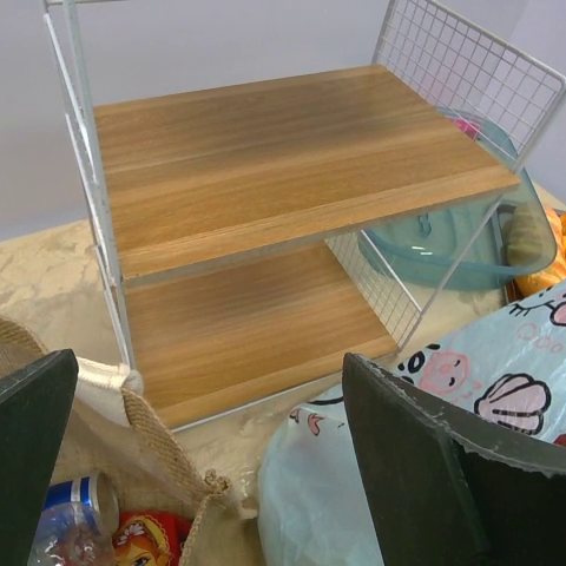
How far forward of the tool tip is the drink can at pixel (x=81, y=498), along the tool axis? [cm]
2.1 cm
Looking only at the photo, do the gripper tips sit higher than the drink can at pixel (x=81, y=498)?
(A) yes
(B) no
(A)
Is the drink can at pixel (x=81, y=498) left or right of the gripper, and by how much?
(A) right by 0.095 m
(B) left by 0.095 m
(B)
